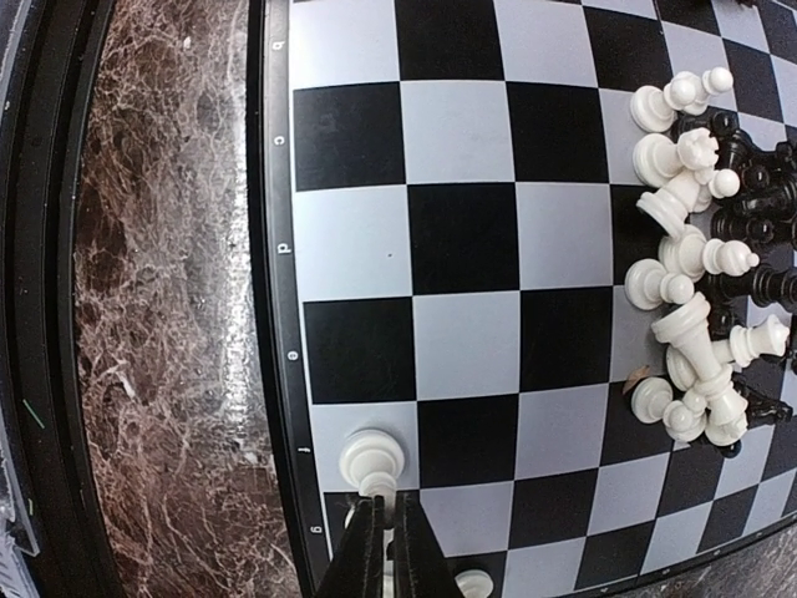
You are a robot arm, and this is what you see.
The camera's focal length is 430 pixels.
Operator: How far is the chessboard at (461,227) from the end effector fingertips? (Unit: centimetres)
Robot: About 7.9 centimeters
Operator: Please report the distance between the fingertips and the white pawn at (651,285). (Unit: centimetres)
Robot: About 9.8 centimeters
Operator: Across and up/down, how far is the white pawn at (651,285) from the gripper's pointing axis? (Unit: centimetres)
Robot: 7.8 centimeters right, 4.3 centimeters up
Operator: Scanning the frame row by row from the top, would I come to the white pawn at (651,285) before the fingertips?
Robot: Yes
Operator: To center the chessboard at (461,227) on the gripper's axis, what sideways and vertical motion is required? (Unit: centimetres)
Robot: 2.0 centimeters right, 5.5 centimeters up
